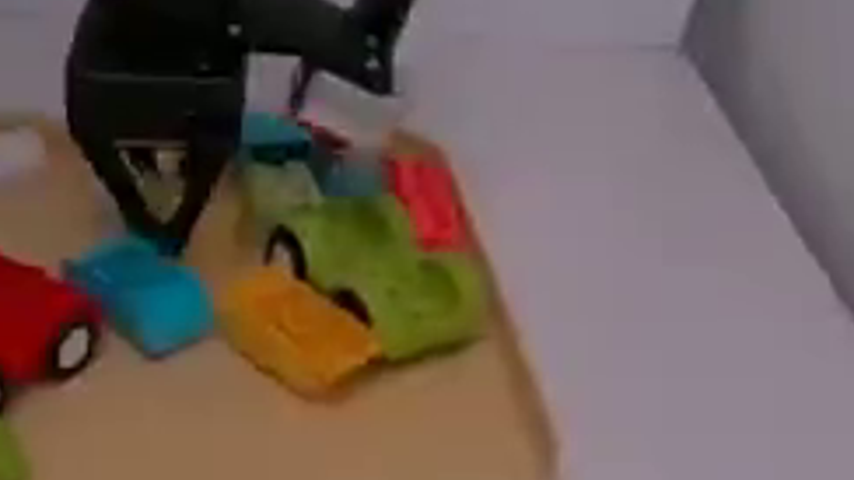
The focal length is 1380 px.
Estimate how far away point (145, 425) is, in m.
0.521
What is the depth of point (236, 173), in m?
0.652
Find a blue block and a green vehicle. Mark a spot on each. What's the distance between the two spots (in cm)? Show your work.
Blue block: at (152, 296), depth: about 55.1 cm
Green vehicle: at (351, 250), depth: about 58.5 cm
Difference across the image: about 8.3 cm
Depth difference = 58.5 - 55.1 = 3.4 cm
Distance = sqrt(difference across the image^2 + depth difference^2) = sqrt(8.3^2 + 3.4^2) = 9.0 cm
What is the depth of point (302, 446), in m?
0.522
